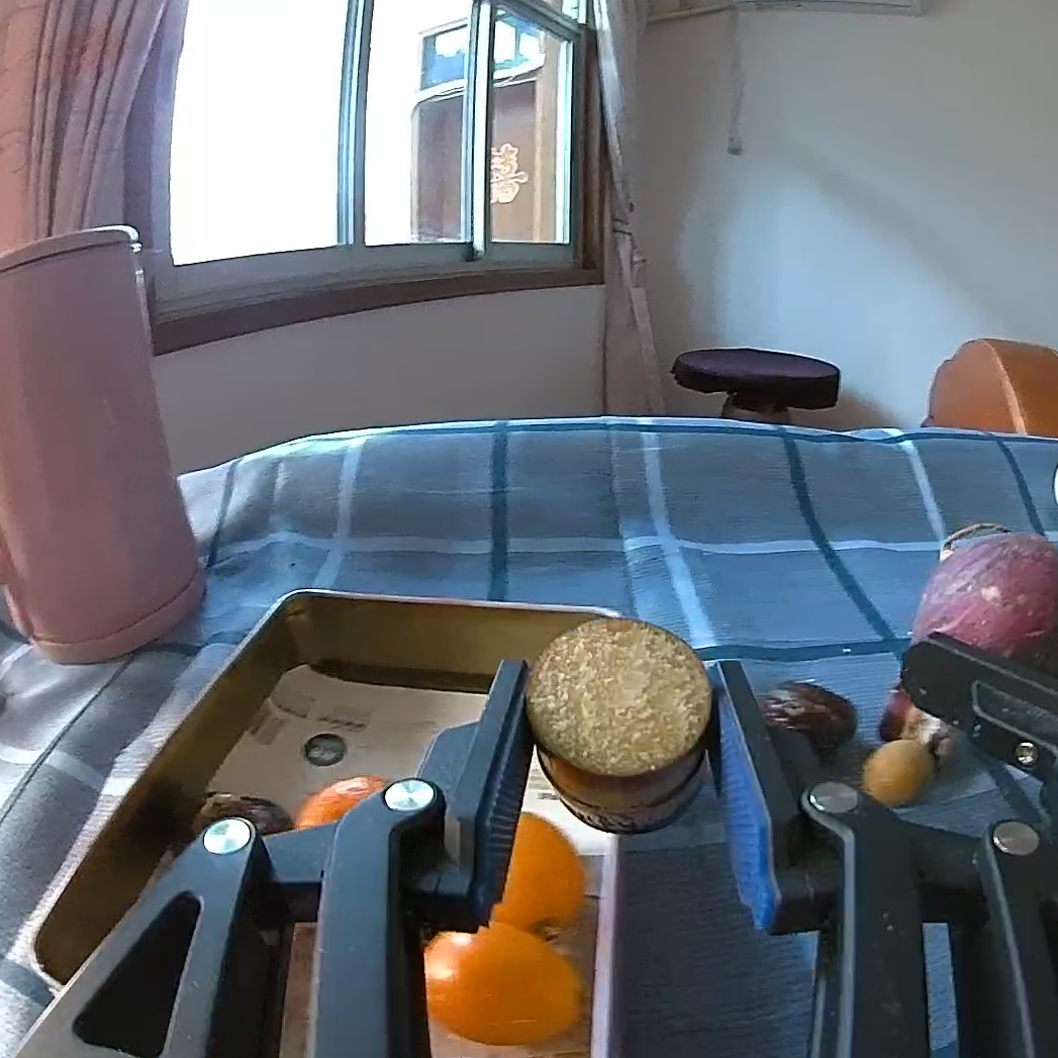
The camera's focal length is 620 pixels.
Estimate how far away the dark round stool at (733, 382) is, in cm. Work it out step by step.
Real size ≈ 60.3 cm
Opposite edges: (671, 376), (839, 394)
Size in the image = √((839 − 671)² + (394 − 376)²) = 169 px
Depth = focal length × real size ÷ size in the image = 620 × 60.3 ÷ 169 = 221.2 cm
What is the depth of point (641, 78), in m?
2.25
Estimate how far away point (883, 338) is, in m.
2.33
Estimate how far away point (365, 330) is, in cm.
134.7
